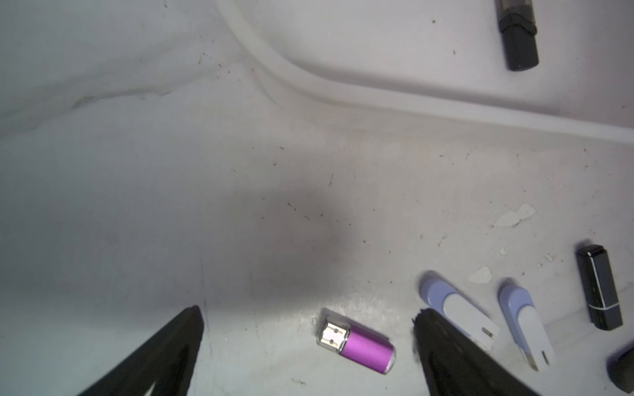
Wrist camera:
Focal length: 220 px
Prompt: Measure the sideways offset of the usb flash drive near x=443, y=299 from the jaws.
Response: 0.083 m right

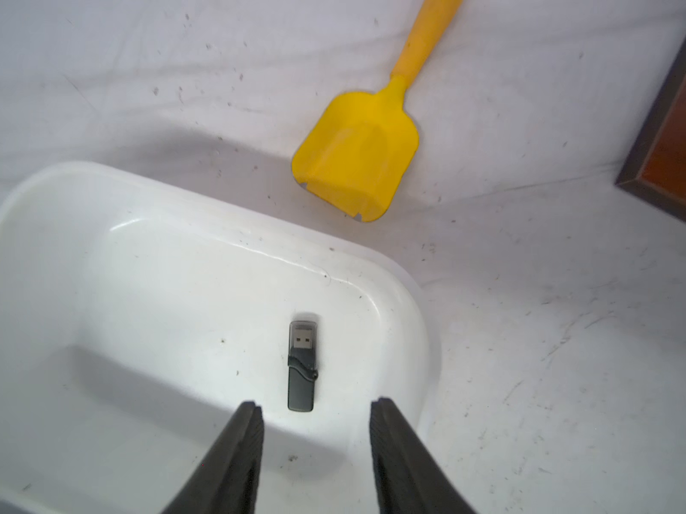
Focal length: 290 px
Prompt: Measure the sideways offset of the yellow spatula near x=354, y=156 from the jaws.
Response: 0.026 m right

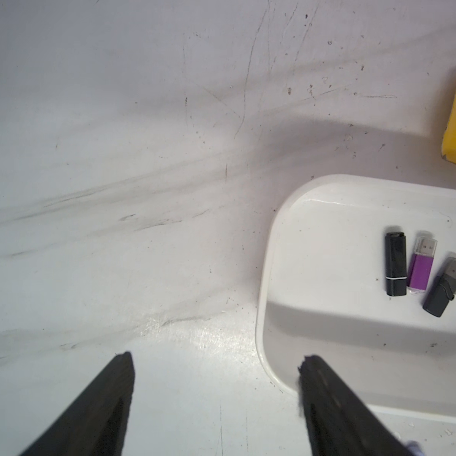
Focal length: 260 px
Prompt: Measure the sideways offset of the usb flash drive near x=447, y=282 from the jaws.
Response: 0.215 m right

